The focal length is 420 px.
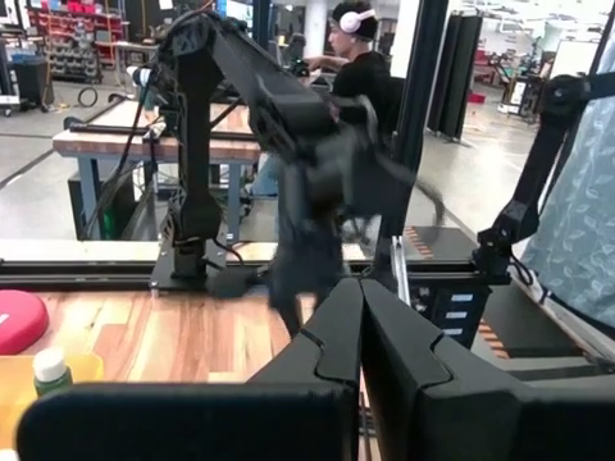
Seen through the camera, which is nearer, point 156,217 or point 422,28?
point 422,28

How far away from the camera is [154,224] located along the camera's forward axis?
267.2 cm

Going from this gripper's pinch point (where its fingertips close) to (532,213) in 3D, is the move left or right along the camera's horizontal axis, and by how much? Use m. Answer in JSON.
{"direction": "right", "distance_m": 0.412}

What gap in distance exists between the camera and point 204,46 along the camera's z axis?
51.1 cm

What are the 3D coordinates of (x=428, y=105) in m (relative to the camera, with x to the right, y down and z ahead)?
(0.194, -0.200, 0.659)

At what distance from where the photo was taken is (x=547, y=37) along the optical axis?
15.650 feet

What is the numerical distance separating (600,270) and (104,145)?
232.4cm

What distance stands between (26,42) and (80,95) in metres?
0.78

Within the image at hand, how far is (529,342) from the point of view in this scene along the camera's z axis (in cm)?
200.6

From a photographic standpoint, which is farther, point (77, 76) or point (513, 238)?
point (77, 76)

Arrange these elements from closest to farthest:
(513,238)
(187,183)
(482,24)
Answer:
(187,183)
(513,238)
(482,24)

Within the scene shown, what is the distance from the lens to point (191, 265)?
2.398 feet

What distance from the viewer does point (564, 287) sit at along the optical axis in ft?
7.14

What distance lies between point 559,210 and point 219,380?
7.231ft

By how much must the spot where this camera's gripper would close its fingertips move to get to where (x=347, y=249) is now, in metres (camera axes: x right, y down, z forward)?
(0.077, 0.022, 0.817)

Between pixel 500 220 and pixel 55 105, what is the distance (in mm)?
5813

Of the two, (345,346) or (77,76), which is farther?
(77,76)

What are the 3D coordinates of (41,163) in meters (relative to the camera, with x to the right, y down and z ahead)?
(-2.311, -0.584, 3.666)

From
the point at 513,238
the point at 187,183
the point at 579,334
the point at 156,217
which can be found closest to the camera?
the point at 187,183

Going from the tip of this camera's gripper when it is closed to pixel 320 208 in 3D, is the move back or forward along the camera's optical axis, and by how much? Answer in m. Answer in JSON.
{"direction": "forward", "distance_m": 0.271}

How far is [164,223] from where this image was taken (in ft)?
2.35

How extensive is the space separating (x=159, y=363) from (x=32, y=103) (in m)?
5.72

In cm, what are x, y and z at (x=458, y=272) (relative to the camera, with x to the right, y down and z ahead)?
(31.4, 8.7, 85.3)

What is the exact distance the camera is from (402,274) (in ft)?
2.41

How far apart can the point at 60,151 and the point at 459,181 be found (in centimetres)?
345.2

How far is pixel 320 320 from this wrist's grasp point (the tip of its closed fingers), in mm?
32

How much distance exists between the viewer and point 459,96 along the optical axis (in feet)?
16.43
